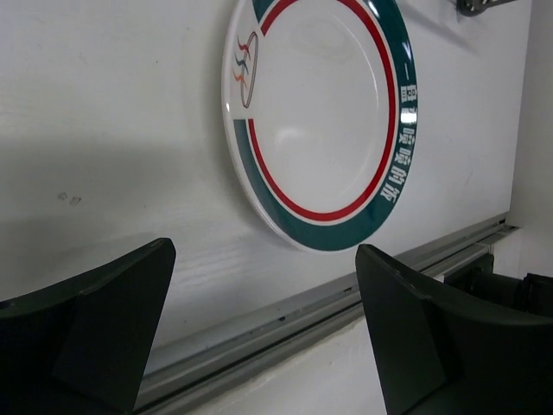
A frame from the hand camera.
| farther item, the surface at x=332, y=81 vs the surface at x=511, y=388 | The surface at x=332, y=81 |
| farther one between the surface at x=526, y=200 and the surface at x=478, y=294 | The surface at x=526, y=200 |
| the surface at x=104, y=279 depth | 10 cm |
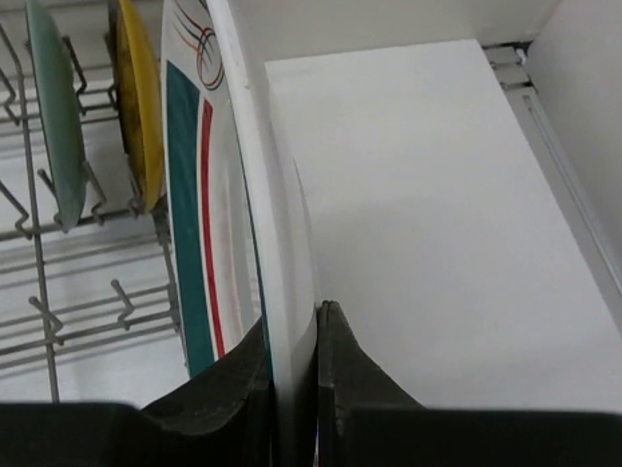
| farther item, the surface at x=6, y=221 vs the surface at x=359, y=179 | The surface at x=359, y=179 |
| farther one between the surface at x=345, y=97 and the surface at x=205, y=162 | The surface at x=345, y=97 |
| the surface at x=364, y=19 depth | 51 cm |
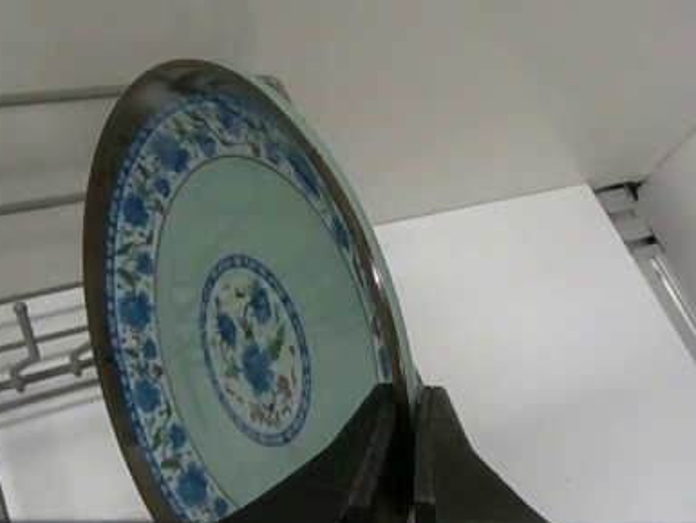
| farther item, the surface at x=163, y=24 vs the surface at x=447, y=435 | The surface at x=163, y=24 |
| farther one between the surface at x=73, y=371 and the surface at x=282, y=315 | The surface at x=73, y=371 |
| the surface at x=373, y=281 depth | 14 cm |
